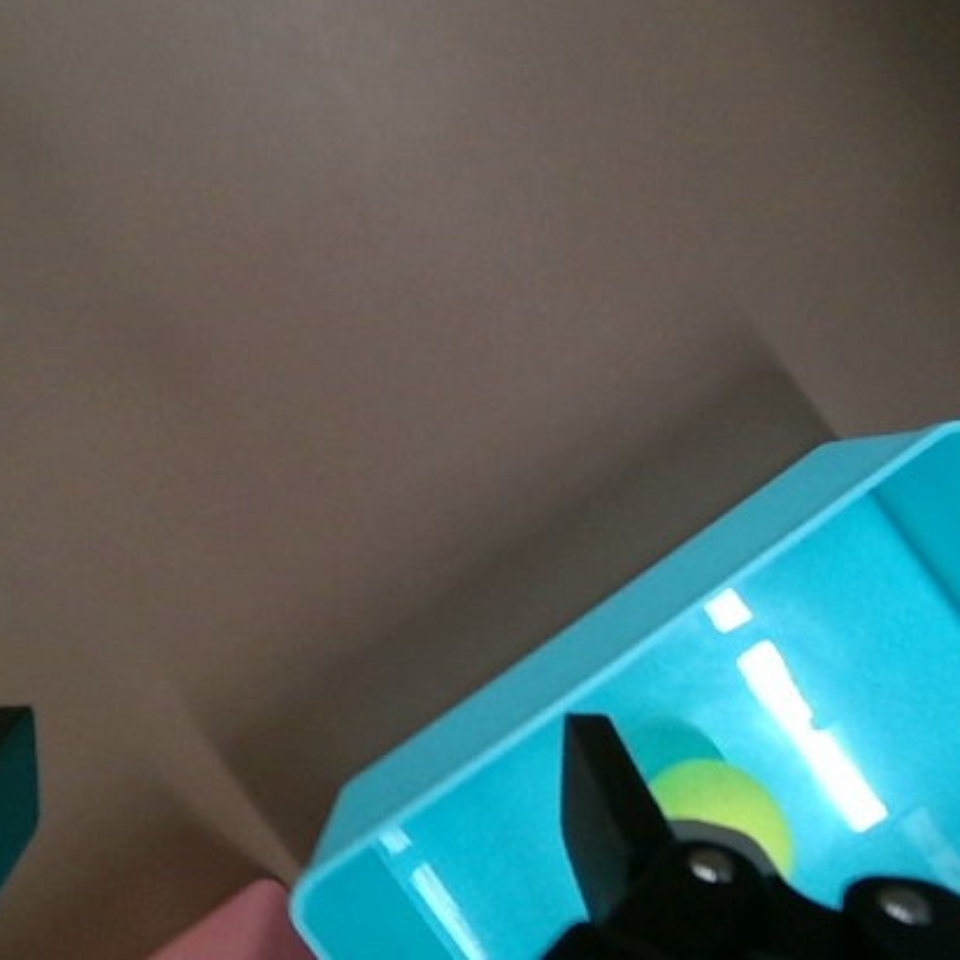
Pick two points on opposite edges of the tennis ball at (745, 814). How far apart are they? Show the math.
Real span ≈ 6.4 cm
Endpoints: (662, 774), (792, 836)
Apparent span = sqrt((792 - 662)^2 + (836 - 774)^2) = 144 px
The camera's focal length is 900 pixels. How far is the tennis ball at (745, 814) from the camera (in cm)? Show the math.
Depth = focal length * real span / apparent span = 900 * 6.4 / 144 = 40.0 cm
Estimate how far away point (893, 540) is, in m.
0.427
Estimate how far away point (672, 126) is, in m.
0.429
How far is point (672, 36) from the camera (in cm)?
42.9
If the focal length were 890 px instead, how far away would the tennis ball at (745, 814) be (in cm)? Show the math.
Depth = focal length * real span / apparent span = 890 * 6.4 / 144 = 39.6 cm
